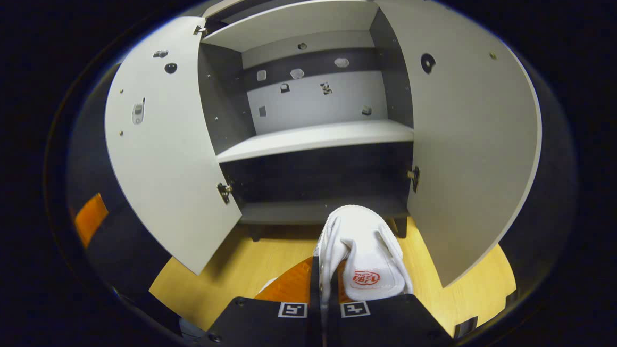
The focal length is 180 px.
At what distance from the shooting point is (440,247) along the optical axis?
0.195 meters

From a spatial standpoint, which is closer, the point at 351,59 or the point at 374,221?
the point at 374,221

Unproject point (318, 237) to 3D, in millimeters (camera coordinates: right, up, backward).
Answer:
(29, -231, -507)

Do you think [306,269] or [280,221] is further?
[280,221]

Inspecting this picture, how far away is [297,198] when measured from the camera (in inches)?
20.45

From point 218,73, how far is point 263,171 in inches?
18.14

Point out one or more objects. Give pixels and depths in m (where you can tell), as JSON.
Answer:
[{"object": "open shoe cabinet", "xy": [320, 135]}, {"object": "white shoe", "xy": [364, 247], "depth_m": 0.113}]

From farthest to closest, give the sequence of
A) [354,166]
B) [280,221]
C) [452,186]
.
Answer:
[354,166] > [280,221] > [452,186]

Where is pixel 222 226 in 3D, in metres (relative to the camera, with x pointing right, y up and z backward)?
(-0.225, -0.149, -0.378)

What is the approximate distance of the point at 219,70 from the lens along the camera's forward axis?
0.385 m

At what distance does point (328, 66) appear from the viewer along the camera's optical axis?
0.481 metres

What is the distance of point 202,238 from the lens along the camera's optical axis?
305 mm

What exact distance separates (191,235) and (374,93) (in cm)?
69.4

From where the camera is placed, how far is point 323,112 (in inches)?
22.26

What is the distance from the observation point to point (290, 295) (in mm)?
73

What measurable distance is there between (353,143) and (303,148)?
98 mm

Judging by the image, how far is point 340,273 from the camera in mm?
95

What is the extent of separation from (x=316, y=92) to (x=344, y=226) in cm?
54.2
